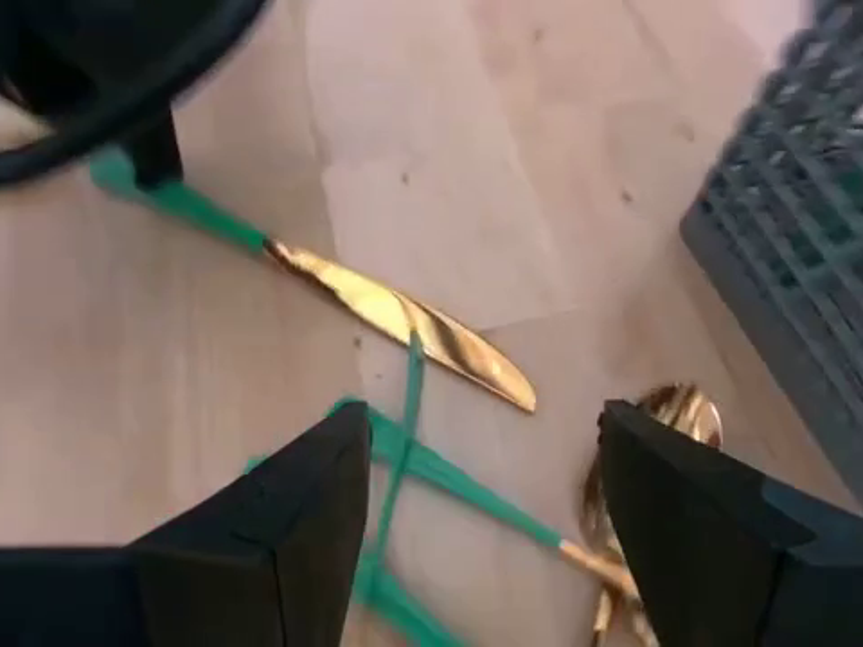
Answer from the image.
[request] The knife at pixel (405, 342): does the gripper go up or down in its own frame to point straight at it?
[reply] Down
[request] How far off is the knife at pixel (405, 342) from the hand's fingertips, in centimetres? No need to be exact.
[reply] Approx. 13 centimetres
